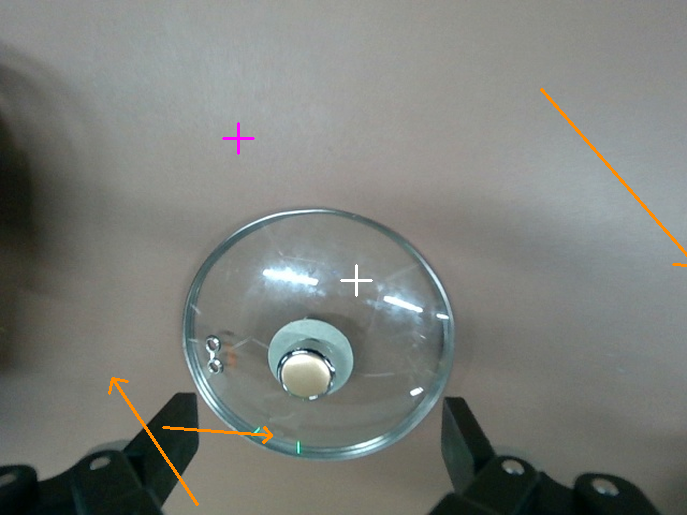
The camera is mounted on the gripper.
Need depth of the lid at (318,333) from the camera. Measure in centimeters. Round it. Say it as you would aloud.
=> Thirty-three centimetres.
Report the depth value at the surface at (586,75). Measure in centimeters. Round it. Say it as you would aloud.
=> Thirty-one centimetres.
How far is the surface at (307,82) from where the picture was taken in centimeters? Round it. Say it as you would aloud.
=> Thirty-two centimetres.
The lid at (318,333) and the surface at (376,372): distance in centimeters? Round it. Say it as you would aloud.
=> Eight centimetres.
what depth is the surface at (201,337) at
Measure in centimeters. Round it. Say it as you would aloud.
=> Thirty-eight centimetres.
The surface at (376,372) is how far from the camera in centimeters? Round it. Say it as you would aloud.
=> Thirty-eight centimetres.
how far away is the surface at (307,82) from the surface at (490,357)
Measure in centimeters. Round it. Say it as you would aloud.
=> Twenty-eight centimetres.
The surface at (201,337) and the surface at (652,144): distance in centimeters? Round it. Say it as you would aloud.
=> Forty-one centimetres.
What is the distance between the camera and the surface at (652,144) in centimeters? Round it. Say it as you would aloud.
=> Thirty-two centimetres.
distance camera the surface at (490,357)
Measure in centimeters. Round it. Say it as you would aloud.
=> Thirty-seven centimetres.
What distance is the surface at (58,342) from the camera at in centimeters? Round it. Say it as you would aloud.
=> Thirty-nine centimetres.
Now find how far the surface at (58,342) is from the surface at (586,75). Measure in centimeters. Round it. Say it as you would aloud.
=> Fifty-one centimetres.
